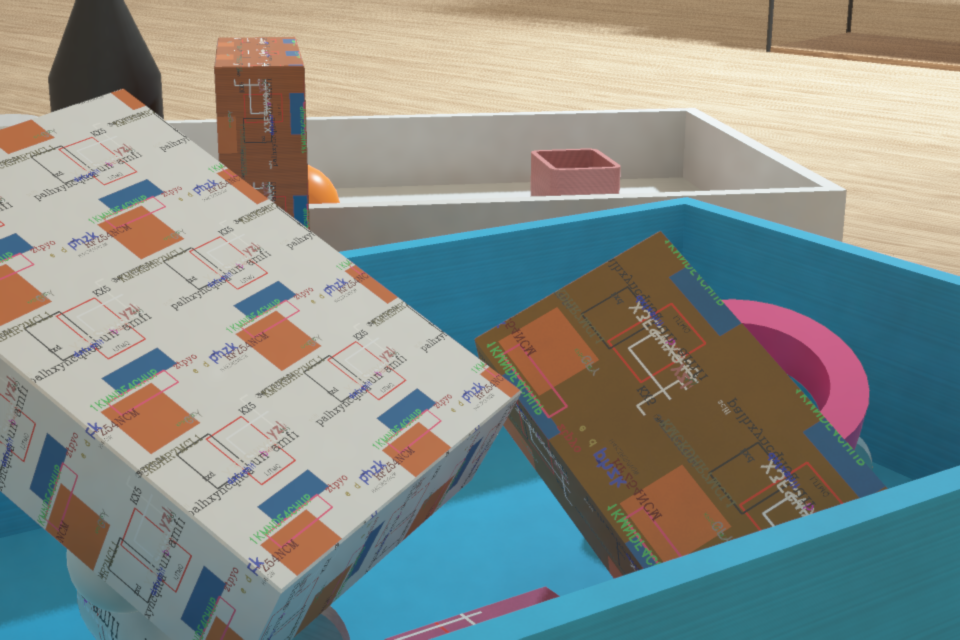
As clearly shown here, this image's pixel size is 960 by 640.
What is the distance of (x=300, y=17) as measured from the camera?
10.048 ft

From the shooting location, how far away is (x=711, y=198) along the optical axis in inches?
45.48

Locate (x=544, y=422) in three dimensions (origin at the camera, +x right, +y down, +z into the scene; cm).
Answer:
(2.6, 4.1, 57.9)

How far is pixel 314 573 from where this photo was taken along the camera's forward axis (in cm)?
47.1

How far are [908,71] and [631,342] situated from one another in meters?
1.909

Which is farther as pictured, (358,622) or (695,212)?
(695,212)

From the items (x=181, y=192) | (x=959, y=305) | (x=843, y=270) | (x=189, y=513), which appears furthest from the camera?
(x=843, y=270)

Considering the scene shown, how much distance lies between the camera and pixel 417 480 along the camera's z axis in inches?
20.26

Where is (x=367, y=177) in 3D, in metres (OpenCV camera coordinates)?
(-0.116, -0.147, 1.496)

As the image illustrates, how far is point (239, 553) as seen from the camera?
45.4 cm

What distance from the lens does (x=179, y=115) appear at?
6.293ft

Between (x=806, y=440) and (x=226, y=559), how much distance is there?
0.233 m

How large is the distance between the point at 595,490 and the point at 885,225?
2.924ft

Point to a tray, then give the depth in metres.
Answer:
(573, 178), 1.364 metres

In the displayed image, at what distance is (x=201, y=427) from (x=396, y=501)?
0.073 m

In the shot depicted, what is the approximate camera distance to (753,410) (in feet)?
1.872

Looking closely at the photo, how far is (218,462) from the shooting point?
1.575ft

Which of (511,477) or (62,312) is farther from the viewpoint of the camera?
(511,477)
